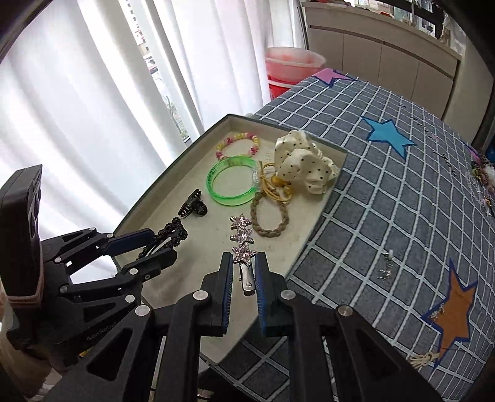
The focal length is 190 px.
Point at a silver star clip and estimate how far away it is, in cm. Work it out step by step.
Position in the image: (239, 222)
Opposite edges: (232, 222), (251, 221)
Size in the image = √((251 - 232)² + (222 - 221)²) = 19 px
Physical size ≈ 1.4 cm
Depth = focal length × physical size / size in the image = 190 × 1.4 / 19 = 14.0 cm
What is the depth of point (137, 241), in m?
0.174
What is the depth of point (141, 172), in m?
0.582
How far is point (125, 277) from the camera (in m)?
0.116
